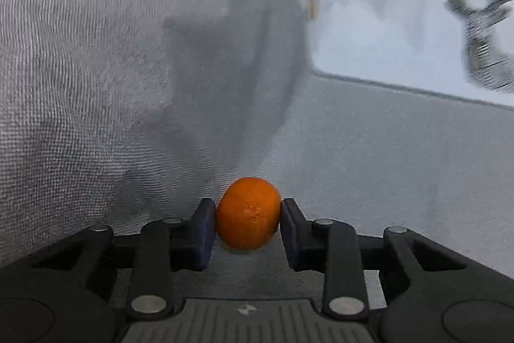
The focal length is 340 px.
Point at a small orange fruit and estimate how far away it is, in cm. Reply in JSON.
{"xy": [248, 211], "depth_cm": 14.0}
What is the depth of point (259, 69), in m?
0.217
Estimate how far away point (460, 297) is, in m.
0.055
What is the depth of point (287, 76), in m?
0.256
